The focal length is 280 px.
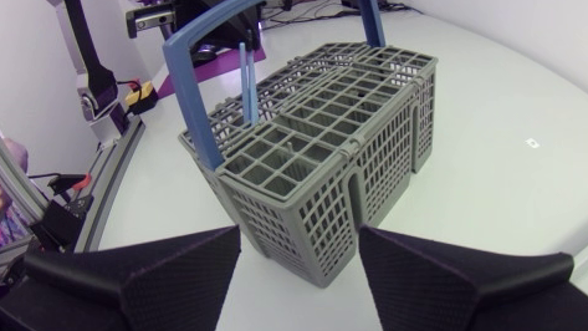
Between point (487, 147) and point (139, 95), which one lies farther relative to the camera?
point (139, 95)

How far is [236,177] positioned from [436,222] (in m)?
0.191

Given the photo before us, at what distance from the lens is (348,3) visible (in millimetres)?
1045

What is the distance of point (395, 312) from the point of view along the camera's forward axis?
0.081 meters

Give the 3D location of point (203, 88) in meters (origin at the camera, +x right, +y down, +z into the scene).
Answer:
(-0.231, -0.193, 0.675)

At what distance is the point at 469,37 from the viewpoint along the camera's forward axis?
1.839ft

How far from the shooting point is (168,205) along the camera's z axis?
361 mm

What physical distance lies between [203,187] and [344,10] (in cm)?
99.3

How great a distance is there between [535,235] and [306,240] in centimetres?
22.2

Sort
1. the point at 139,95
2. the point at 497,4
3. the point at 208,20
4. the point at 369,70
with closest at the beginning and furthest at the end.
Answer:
the point at 208,20
the point at 369,70
the point at 497,4
the point at 139,95

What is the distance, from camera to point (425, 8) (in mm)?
775

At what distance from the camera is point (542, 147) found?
0.850ft

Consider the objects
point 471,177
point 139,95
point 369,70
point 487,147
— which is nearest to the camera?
point 369,70

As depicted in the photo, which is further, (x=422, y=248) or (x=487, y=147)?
(x=487, y=147)

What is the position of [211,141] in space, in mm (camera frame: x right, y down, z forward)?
(-52, -15, 173)

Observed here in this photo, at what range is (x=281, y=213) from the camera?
15.5 cm

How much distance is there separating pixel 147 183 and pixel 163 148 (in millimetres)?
97

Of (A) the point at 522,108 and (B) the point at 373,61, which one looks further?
(A) the point at 522,108

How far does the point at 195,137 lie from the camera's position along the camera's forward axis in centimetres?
17.0

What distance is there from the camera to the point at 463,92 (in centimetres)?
39.1

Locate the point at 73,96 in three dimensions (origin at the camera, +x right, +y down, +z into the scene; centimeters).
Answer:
(-147.7, -44.8, 142.7)

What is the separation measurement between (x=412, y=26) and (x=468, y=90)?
41.4 centimetres

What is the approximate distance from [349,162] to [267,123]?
0.069m
